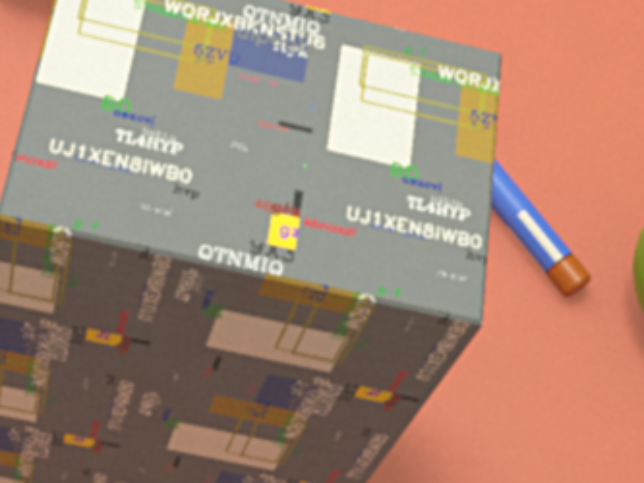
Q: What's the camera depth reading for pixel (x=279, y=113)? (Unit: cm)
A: ~29.3 centimeters
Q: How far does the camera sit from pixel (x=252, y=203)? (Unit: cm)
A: ~28.2 centimeters
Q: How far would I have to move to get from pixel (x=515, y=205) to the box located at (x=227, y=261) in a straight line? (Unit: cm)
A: ~22.5 centimeters
